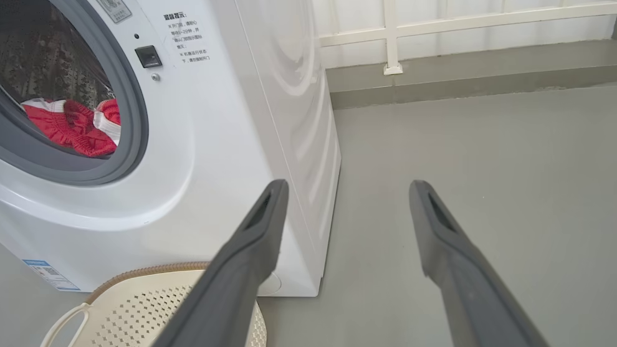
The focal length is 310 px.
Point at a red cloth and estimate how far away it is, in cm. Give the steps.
Pixel: (60, 116)
Edges: (60, 145), (80, 104)
Size in the image = √((80 − 60)² + (145 − 104)²) = 46 px
Real size ≈ 7.6 cm
Distance = focal length × real size ÷ size in the image = 310 × 7.6 ÷ 46 = 51.2 cm
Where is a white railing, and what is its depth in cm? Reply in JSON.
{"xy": [392, 31], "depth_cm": 108.1}
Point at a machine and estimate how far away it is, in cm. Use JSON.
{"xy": [141, 12], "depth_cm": 29.9}
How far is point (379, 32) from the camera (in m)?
1.088
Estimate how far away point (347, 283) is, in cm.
57.0
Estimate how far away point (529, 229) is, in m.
0.594
